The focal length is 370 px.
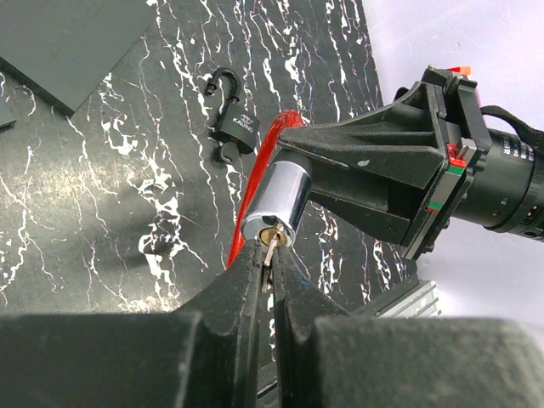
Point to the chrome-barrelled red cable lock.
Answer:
[282, 195]

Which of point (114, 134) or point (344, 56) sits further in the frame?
point (344, 56)

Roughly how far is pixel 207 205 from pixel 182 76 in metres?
0.166

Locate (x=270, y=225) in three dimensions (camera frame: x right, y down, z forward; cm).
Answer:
(-0.1, 0.9, 15.9)

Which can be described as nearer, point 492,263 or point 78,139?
point 78,139

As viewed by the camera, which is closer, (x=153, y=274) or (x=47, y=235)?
(x=47, y=235)

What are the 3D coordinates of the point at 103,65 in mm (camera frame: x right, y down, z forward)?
(-175, -143, 380)

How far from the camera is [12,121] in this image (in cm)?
32.5

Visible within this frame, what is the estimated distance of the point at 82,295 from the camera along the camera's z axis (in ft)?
1.208

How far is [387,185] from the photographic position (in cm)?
20.5

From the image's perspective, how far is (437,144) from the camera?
17.9cm

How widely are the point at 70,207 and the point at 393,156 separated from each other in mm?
325

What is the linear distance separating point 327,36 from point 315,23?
3.2 centimetres

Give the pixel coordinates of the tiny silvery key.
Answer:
(267, 257)

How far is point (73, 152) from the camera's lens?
376mm

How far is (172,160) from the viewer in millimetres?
443

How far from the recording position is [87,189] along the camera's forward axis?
1.251 feet

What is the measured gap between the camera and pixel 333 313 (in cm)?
7.9

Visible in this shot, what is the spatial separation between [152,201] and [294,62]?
330 mm
